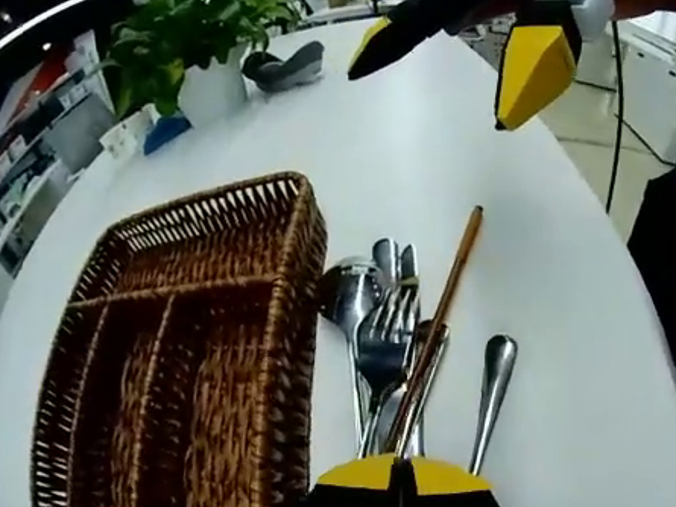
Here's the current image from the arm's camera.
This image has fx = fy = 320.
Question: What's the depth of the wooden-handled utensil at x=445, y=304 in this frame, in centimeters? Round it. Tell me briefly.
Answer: Its depth is about 19 cm.

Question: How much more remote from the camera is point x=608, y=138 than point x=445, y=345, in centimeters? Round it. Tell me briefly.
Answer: Just about 128 cm.

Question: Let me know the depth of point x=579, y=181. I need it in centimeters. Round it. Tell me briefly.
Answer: About 24 cm from the camera.

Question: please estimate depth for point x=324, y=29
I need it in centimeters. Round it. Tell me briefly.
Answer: Looks like 127 cm.

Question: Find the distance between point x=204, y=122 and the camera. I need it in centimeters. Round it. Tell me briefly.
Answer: Somewhere near 58 cm.

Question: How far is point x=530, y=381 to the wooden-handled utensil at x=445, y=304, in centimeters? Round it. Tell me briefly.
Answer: Around 7 cm, point to point.

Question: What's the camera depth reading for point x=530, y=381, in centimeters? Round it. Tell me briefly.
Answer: Close to 14 cm.

